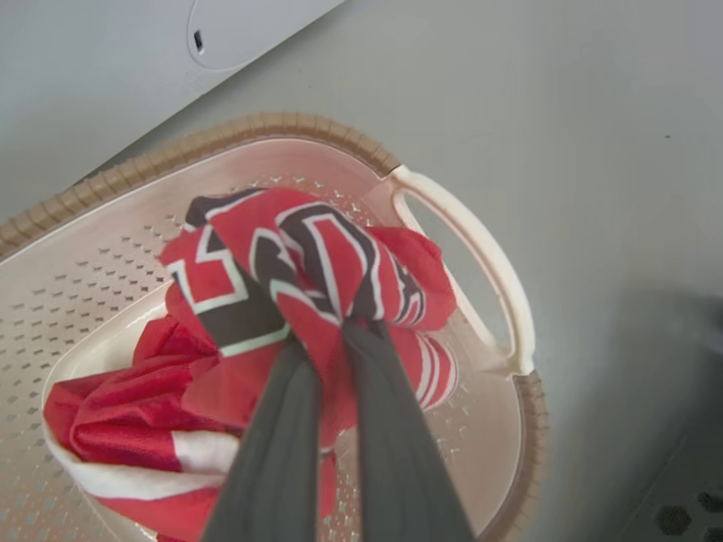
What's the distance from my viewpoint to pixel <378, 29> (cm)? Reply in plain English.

Around 36.1 cm.

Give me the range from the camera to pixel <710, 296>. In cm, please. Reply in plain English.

About 42.8 cm from the camera.

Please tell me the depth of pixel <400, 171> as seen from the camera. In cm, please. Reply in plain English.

19.7 cm from the camera.

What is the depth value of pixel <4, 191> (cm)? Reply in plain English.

22.4 cm, roughly.

